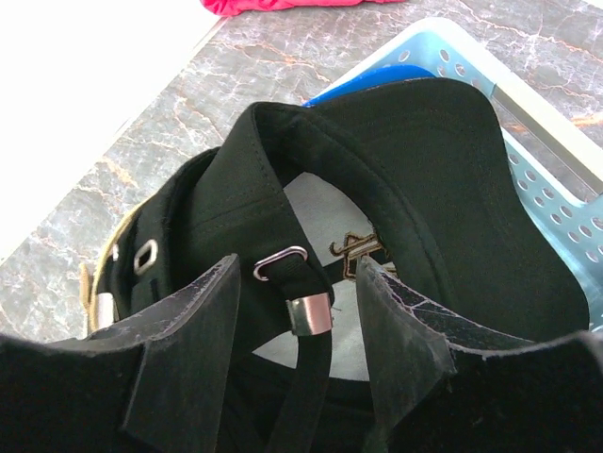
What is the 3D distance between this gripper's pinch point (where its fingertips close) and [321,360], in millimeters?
46

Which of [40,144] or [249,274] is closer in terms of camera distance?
[249,274]

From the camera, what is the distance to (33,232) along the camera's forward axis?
0.415m

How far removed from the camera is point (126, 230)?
16.4 centimetres

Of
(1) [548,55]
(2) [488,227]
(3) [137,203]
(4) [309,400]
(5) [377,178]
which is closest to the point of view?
(4) [309,400]

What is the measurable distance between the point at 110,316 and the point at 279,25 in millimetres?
331

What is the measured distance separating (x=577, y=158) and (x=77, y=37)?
46.0cm

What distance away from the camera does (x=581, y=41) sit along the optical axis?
0.274m

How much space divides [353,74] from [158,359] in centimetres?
21.6

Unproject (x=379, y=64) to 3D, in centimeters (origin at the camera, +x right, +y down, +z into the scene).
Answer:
(5.0, -10.4, 23.4)

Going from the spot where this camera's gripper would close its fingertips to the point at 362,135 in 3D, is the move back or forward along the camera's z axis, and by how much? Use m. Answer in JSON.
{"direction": "forward", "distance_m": 0.039}

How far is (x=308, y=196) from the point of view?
0.227 meters

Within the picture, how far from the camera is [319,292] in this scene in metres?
0.159

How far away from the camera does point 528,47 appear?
0.936 feet

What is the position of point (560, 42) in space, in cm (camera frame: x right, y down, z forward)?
(19.8, -14.1, 27.9)

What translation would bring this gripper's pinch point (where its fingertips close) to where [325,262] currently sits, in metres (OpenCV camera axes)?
(0.018, 0.007, 0.102)

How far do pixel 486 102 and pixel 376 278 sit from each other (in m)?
0.158

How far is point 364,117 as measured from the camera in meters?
0.186

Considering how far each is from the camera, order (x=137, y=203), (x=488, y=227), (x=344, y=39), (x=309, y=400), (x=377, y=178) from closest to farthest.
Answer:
(x=309, y=400), (x=377, y=178), (x=488, y=227), (x=344, y=39), (x=137, y=203)

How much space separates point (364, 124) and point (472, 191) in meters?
0.088

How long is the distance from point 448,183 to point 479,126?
39mm

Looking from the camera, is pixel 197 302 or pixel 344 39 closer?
pixel 197 302

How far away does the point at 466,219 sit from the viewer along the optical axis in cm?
22.2

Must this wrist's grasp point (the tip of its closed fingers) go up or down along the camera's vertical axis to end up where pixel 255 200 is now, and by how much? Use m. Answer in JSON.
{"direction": "up", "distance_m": 0.028}

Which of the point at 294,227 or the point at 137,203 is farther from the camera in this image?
the point at 137,203

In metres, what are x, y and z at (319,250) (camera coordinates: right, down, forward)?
(0.012, 0.015, 0.248)

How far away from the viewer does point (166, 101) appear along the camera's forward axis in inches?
15.57
